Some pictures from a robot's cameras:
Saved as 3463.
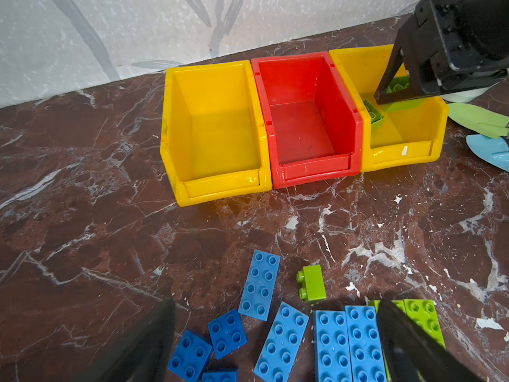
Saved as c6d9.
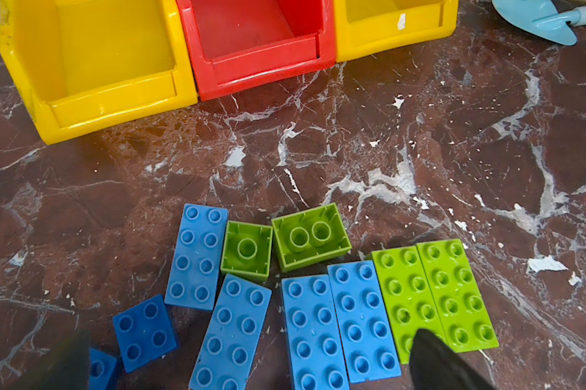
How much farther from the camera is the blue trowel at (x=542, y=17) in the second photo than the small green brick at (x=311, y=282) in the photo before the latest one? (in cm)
13.1
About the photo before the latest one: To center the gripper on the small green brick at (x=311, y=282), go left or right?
right
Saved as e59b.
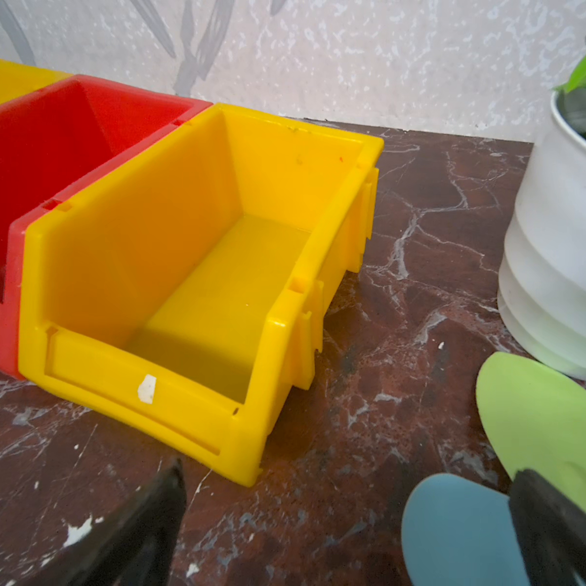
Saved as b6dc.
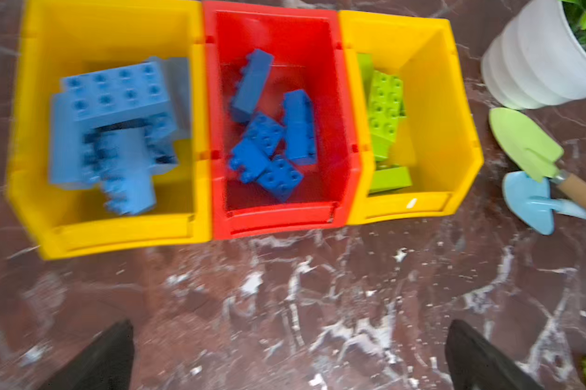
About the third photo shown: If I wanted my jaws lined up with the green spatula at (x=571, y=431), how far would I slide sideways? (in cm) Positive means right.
+11.9
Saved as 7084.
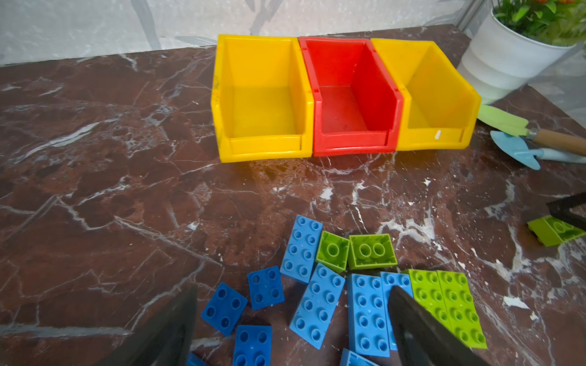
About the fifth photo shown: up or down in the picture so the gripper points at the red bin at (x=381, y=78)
up
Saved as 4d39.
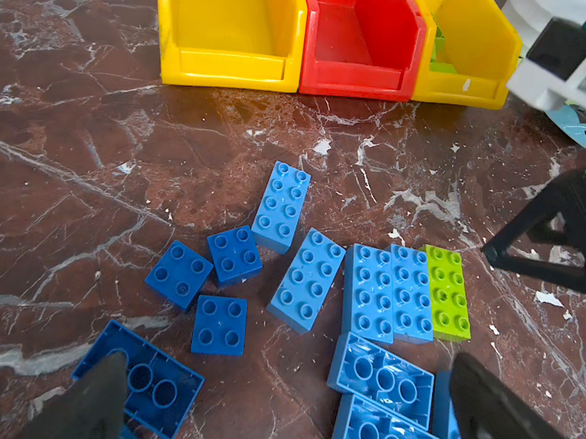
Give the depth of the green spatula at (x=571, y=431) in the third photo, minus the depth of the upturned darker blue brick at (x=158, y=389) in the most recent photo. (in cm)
-2.6
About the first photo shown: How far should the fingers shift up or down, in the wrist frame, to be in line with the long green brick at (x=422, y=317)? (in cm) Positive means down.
+12.5
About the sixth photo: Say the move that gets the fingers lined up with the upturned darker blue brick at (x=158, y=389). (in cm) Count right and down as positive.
-7.1, +9.9
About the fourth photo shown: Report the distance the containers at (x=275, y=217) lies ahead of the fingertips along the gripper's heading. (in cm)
15.9
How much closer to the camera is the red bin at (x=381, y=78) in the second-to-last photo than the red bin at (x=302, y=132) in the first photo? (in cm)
5.7
